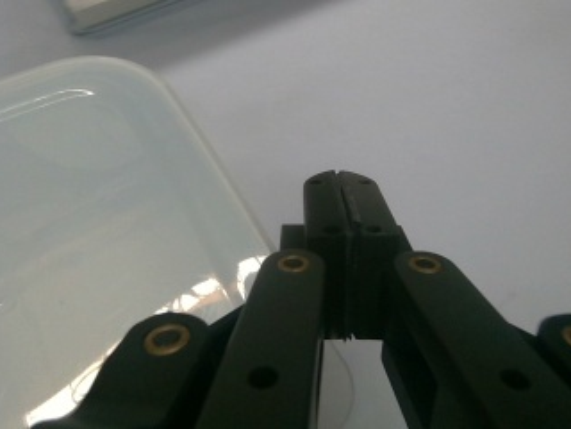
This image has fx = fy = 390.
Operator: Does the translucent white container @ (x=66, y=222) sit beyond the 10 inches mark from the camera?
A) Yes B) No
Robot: B) No
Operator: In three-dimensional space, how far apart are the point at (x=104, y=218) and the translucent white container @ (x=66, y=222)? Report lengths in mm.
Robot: 15 millimeters.
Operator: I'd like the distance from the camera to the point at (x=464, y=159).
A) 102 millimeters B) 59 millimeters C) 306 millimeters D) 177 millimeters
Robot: D) 177 millimeters
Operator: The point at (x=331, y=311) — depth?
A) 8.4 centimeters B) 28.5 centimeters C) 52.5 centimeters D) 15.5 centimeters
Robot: A) 8.4 centimeters
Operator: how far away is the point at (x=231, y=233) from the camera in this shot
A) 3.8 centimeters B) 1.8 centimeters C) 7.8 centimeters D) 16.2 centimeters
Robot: D) 16.2 centimeters
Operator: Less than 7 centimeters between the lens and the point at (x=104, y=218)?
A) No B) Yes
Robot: A) No
